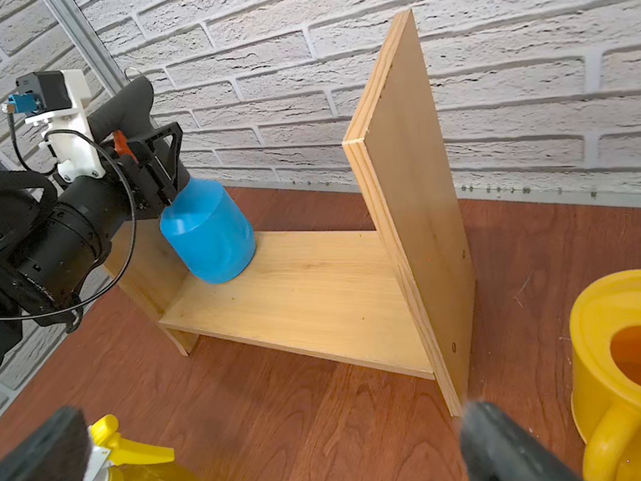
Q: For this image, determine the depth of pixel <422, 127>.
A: 30.6 cm.
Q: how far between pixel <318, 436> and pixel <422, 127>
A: Close to 31.0 cm.
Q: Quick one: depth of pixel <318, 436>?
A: It's roughly 43.6 cm from the lens.
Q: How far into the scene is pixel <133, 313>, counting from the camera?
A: It's 67.0 cm away.
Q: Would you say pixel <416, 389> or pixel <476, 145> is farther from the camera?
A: Pixel <476, 145>.
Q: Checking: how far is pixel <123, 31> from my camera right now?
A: Approximately 66.8 cm.
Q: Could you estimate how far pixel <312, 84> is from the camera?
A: Somewhere near 58.7 cm.
